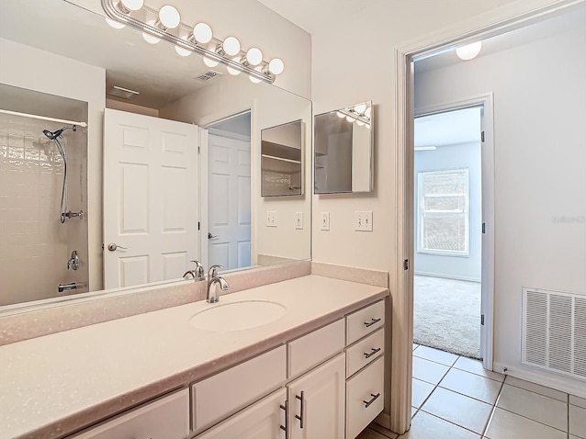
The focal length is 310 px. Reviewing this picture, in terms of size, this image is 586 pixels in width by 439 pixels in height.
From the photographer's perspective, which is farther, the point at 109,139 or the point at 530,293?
the point at 530,293

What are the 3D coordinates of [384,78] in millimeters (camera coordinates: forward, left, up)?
(1675, -496, 766)

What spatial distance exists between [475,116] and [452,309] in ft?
7.87

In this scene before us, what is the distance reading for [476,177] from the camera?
17.2ft

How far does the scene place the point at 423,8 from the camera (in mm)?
1547

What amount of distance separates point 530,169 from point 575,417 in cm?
155

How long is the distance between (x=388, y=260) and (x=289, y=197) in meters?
0.73

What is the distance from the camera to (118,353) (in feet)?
2.92

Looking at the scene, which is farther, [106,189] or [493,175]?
[493,175]

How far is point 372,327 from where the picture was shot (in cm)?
154

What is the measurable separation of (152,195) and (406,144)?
51.0 inches

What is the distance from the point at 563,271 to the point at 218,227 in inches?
88.9

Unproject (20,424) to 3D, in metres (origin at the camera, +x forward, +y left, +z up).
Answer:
(0.60, 0.53, -0.40)

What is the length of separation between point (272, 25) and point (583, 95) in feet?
6.66

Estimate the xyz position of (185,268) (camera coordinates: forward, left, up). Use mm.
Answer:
(1469, 514, -234)

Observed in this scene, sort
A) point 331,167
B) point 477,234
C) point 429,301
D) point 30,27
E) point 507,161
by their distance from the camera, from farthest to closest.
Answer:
point 477,234 → point 429,301 → point 507,161 → point 331,167 → point 30,27

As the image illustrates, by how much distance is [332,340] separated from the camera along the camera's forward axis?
128 centimetres

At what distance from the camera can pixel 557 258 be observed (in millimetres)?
2071

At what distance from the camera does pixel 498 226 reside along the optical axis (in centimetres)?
230

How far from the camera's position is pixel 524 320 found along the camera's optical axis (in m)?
2.20

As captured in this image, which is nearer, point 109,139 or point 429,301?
point 109,139

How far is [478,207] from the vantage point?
17.0ft

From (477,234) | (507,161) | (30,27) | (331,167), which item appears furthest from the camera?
(477,234)
